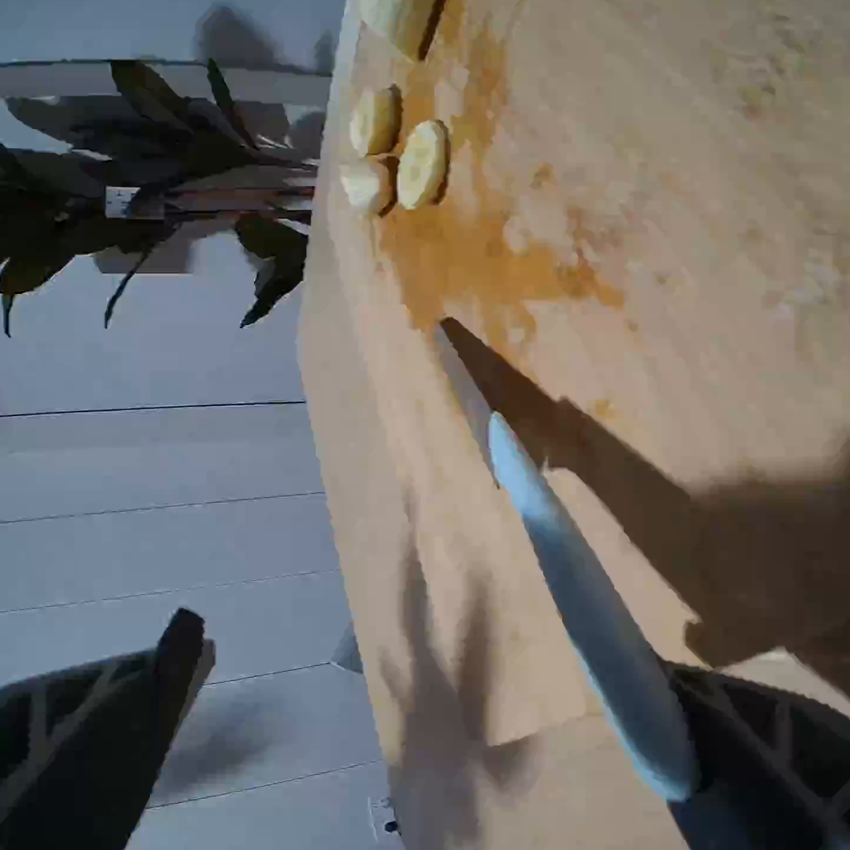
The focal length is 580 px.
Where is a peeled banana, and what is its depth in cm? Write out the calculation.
Position in the image: (423, 165)
Edge pixels: (416, 208), (430, 119)
Size in pixels = sqrt((430 - 416)^2 + (208 - 119)^2) = 90 px
Physical size: about 3.5 cm
Distance = focal length * physical size / size in pixels = 580 * 3.5 / 90 = 22.6 cm
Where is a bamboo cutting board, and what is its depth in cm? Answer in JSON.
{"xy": [812, 279], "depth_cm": 8.8}
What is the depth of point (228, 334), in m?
2.009
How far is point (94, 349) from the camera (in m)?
1.906
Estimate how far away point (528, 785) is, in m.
0.232
